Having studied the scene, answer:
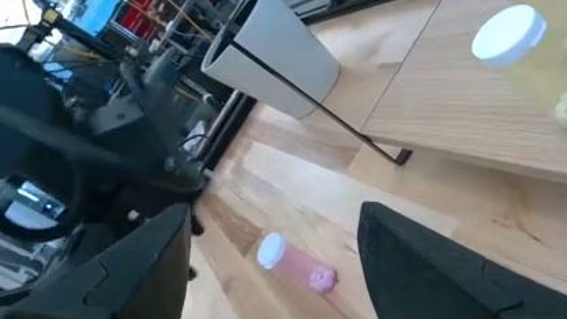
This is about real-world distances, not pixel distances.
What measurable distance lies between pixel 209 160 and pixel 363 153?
16.82 inches

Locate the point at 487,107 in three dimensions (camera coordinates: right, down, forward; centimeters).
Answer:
(11.5, -3.0, 26.4)

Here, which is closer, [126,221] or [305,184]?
[126,221]

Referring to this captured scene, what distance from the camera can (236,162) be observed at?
0.710 m

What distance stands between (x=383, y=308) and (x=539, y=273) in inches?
7.18

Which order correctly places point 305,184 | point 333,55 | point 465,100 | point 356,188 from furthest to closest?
point 333,55 → point 305,184 → point 356,188 → point 465,100

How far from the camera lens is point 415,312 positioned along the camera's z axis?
0.273ft

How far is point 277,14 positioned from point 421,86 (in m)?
0.259

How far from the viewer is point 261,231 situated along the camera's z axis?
51.2 centimetres

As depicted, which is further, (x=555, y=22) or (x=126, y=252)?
(x=555, y=22)

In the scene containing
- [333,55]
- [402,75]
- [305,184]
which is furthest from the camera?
[333,55]

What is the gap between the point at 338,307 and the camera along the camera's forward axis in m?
0.343

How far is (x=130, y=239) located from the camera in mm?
82

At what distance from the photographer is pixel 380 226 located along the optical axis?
0.095 meters

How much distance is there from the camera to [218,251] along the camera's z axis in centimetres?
57.3

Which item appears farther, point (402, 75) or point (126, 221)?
point (402, 75)

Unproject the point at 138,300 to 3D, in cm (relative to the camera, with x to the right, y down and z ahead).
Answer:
(-2.2, 2.2, 6.7)

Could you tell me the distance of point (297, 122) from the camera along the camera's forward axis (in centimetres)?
59.5

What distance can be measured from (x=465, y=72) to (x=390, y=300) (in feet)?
0.780

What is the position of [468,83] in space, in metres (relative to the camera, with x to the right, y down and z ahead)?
(0.113, -0.047, 0.287)

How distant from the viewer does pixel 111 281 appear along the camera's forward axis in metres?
0.065

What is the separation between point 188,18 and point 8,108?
3604 mm
